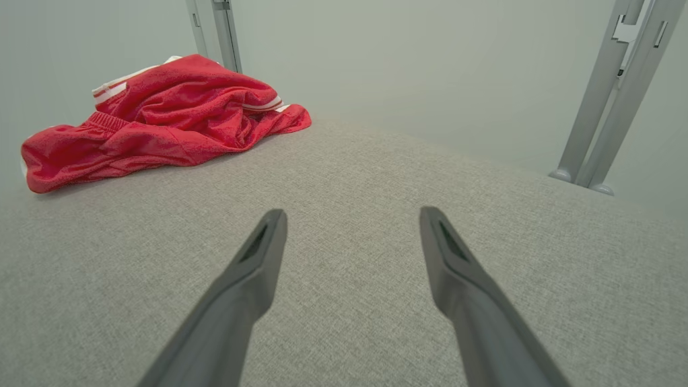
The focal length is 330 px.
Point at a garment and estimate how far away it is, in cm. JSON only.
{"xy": [186, 112], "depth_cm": 37.1}
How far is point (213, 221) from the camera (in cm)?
28.8
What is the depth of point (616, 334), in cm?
18.4
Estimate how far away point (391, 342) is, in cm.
18.7
